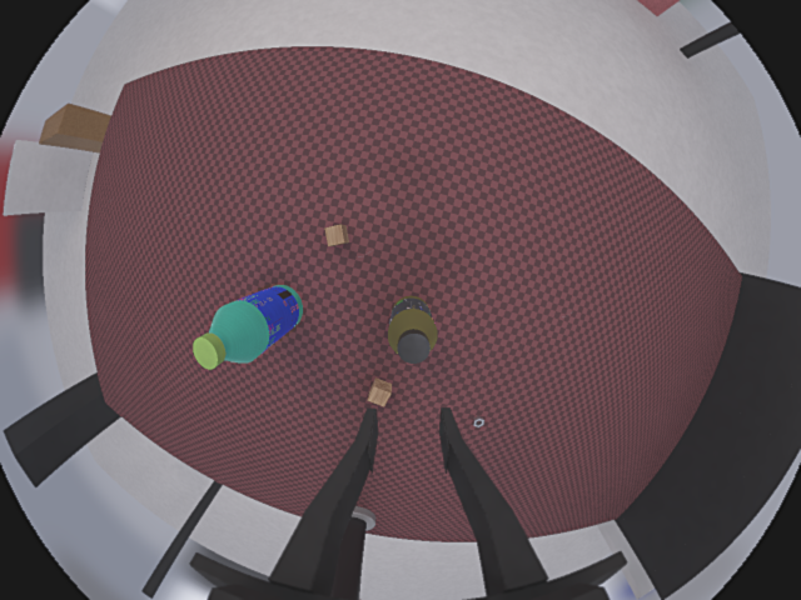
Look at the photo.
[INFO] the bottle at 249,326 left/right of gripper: Left
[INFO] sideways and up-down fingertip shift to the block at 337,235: Left: 8.4 cm, up: 10.1 cm
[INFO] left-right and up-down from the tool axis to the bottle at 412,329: Right: 0.4 cm, up: 1.0 cm
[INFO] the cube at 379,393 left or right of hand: Left
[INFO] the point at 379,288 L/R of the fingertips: Left
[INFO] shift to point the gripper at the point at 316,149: Left: 12.3 cm, up: 22.3 cm
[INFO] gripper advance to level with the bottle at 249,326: 10.0 cm
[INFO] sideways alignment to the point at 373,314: Left: 4.5 cm
